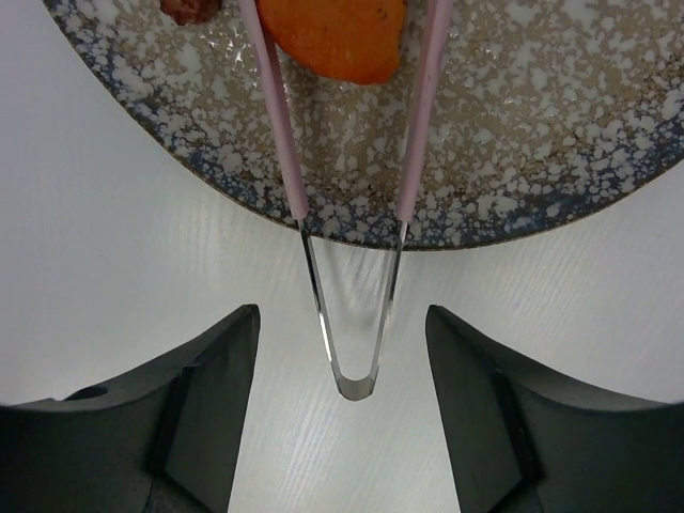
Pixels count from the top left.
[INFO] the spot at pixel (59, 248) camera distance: 0.204 m.
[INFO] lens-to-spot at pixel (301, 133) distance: 0.167 m.
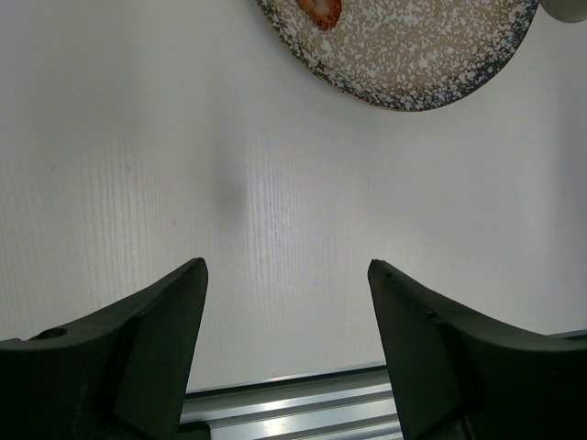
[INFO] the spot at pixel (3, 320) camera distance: 0.267 m.
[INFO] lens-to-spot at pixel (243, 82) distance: 0.281 m.
